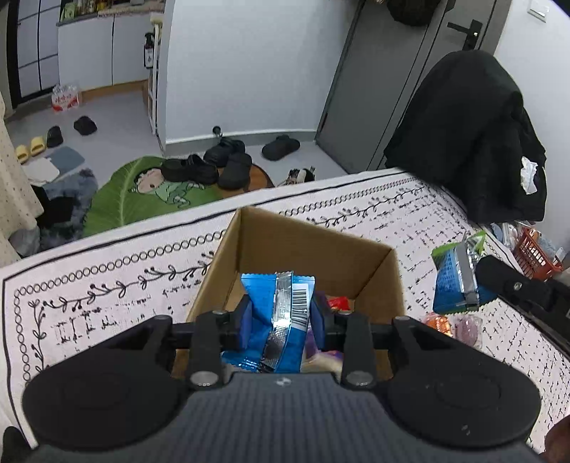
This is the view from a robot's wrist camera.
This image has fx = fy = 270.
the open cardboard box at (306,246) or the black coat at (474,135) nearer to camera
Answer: The open cardboard box.
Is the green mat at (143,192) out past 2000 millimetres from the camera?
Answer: No.
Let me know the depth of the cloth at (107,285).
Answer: Roughly 235 millimetres.
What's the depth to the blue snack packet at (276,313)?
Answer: Roughly 130 millimetres.
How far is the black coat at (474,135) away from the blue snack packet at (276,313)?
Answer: Roughly 505 millimetres.
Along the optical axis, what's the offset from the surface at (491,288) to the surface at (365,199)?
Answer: Roughly 306 millimetres.
